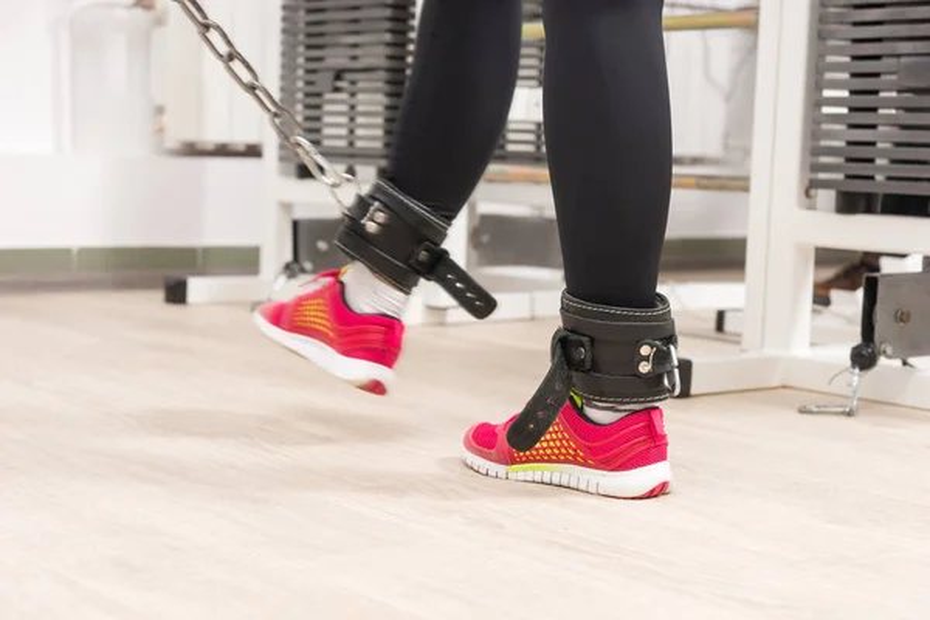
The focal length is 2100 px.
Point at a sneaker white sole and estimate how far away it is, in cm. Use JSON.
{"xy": [582, 478], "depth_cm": 250.7}
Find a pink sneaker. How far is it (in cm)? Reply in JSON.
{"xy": [582, 454], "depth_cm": 250.4}
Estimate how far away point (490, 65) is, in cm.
266.9
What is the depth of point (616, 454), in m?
2.48
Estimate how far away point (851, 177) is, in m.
3.29
